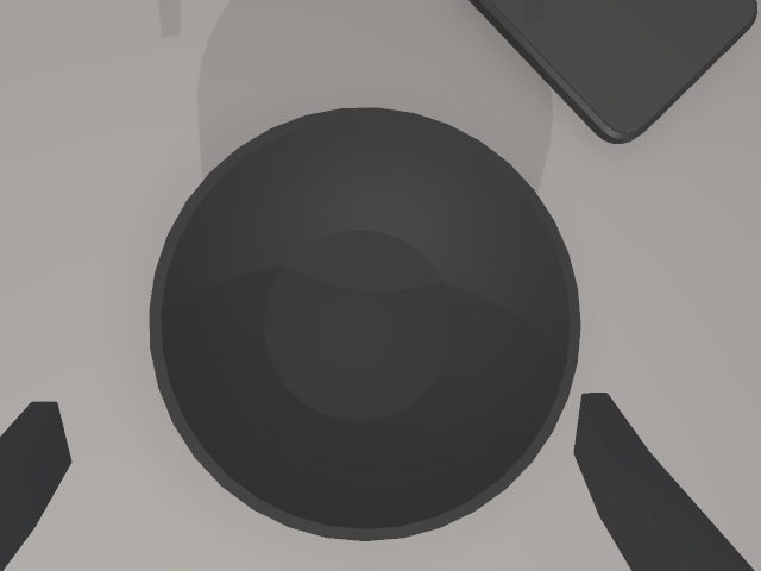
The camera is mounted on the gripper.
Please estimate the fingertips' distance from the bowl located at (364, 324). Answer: ~82 millimetres
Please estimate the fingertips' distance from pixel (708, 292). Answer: ~159 millimetres
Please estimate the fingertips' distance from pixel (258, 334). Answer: ~79 millimetres
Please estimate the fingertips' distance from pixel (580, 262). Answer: ~127 millimetres
